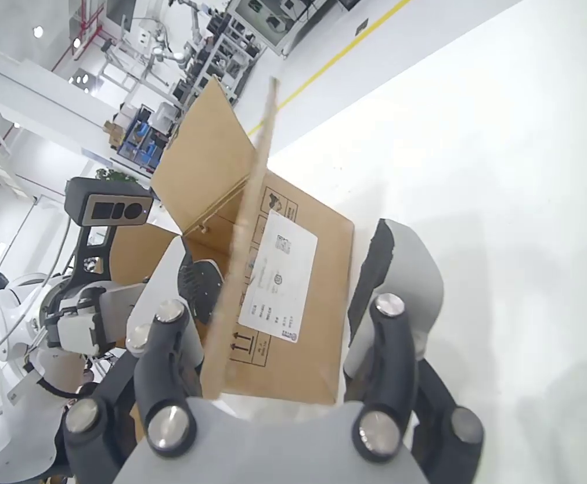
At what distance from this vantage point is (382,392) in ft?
0.20

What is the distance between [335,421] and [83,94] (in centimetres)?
747.9

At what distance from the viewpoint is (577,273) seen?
19.2 centimetres

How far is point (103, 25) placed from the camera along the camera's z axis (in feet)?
18.23

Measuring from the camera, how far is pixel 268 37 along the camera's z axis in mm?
3345

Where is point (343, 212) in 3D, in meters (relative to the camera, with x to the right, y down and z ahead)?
(0.074, -0.046, 0.433)

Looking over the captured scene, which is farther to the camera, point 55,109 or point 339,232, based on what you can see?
point 55,109

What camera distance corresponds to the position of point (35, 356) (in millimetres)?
253

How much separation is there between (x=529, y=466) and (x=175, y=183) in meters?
0.53

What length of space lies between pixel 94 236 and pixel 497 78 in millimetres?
469

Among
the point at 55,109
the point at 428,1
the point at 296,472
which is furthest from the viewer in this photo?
the point at 55,109

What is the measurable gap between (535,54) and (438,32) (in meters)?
1.51

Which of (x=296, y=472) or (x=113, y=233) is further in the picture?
(x=113, y=233)

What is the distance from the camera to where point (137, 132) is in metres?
5.67

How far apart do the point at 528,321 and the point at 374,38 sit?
2.27 m

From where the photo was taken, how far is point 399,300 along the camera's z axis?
0.08 meters

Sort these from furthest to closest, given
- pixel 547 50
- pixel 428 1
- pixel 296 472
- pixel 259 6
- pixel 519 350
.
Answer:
1. pixel 259 6
2. pixel 428 1
3. pixel 547 50
4. pixel 519 350
5. pixel 296 472

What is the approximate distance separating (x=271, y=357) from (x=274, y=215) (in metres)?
0.15

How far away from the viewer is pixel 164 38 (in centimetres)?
469.3

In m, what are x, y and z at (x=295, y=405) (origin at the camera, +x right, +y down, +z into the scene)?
(0.002, 0.209, 0.355)

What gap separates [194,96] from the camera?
501.0 centimetres

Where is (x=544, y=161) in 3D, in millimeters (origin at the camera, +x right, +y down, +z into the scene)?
(219, -71, 236)

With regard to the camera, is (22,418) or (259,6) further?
(259,6)
